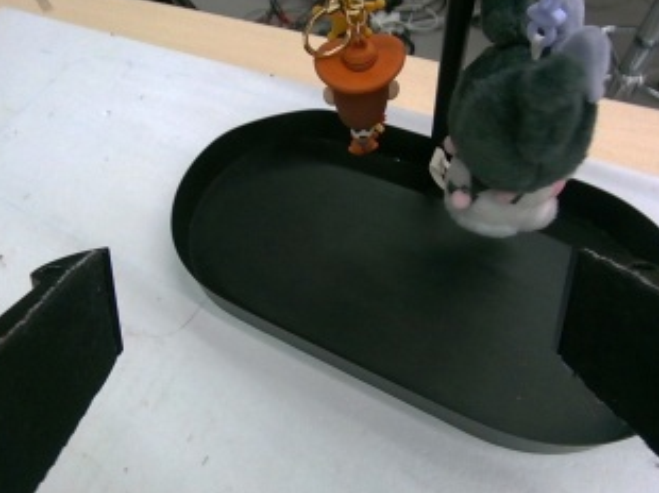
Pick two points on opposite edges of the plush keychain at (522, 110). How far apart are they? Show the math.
True size ≈ 5.8 cm
Endpoints: (455, 90), (591, 132)
Apparent size = √((591 − 455)² + (132 − 90)²) = 142 px
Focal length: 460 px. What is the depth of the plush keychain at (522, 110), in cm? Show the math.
Distance from the camera = focal length × true size ÷ apparent size = 460 × 5.8 ÷ 142 = 18.8 cm
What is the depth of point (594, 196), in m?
0.26
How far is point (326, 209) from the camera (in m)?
0.31
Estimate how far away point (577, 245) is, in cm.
27.0
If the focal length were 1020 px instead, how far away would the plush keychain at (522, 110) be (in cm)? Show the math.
Distance from the camera = focal length × true size ÷ apparent size = 1020 × 5.8 ÷ 142 = 41.7 cm
